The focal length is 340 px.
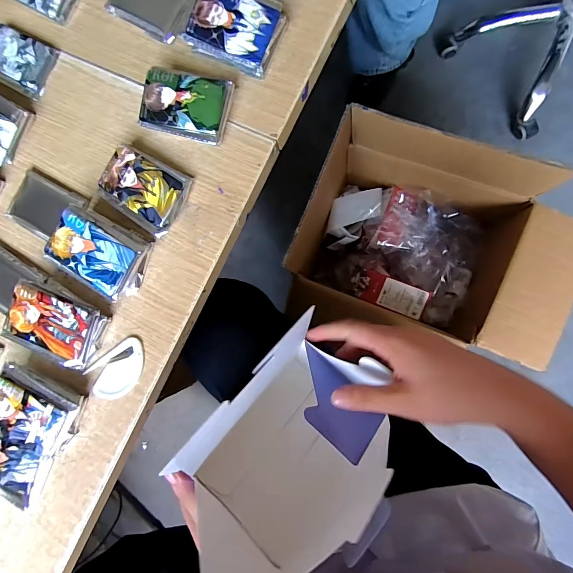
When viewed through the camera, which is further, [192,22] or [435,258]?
[435,258]

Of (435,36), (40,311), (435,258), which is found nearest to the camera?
(40,311)

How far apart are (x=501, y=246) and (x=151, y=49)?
67.1cm

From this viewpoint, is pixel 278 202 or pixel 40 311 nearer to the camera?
pixel 40 311

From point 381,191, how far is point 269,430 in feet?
1.914

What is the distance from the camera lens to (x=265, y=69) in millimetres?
376

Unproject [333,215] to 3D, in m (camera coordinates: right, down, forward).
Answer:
(0.103, -0.157, 0.763)

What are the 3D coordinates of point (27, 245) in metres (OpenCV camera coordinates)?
(-0.301, -0.048, 0.399)

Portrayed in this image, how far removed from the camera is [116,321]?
377mm

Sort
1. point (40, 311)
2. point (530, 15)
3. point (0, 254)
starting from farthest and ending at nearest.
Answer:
point (530, 15) → point (0, 254) → point (40, 311)

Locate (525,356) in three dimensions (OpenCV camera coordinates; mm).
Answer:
(422, 124, 610)

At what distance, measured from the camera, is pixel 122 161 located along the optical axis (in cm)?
36.7

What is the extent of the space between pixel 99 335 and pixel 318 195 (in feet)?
1.211

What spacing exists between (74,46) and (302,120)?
669 millimetres

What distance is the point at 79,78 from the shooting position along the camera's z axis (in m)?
0.409

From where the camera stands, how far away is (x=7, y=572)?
1.177 ft

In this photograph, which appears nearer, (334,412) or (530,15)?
(334,412)

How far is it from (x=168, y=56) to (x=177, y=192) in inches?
6.62

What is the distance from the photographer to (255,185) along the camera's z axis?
14.40 inches

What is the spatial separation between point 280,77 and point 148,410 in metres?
0.383

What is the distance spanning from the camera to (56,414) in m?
0.341

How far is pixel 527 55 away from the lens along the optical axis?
3.298ft

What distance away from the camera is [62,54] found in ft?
1.364
